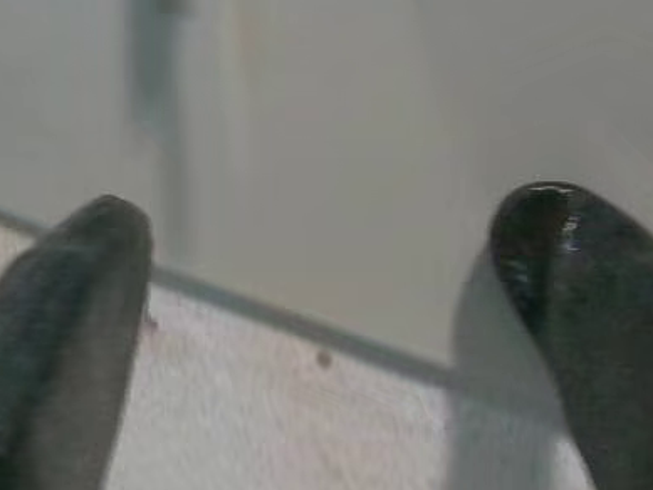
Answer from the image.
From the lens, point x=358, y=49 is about 109 millimeters away.
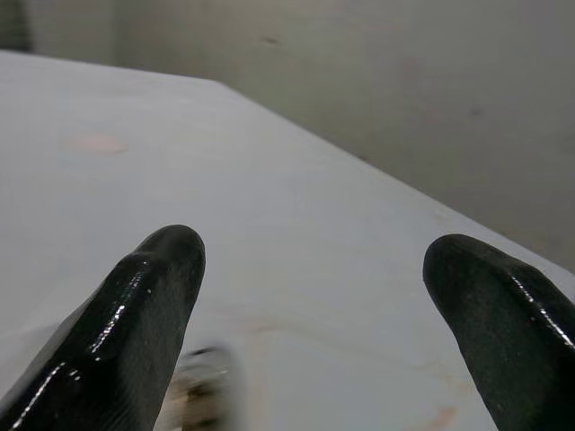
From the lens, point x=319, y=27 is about 895 millimeters away.
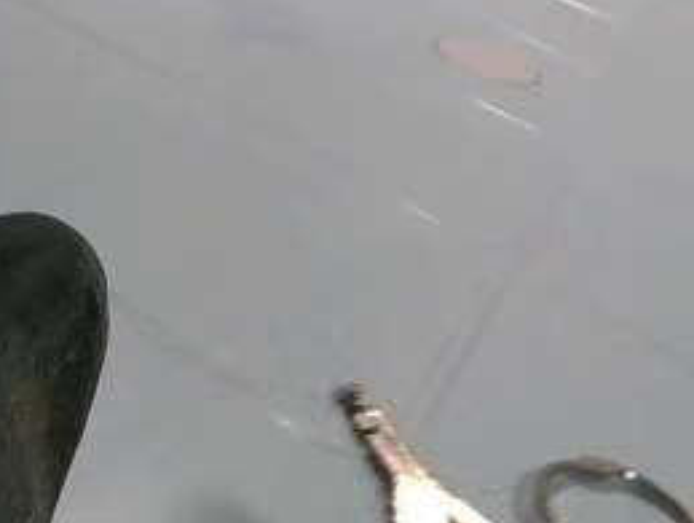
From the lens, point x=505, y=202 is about 352 millimeters away.
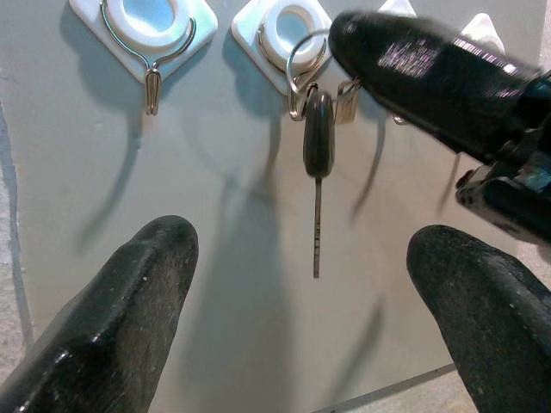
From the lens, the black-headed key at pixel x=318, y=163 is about 136 millimeters away.
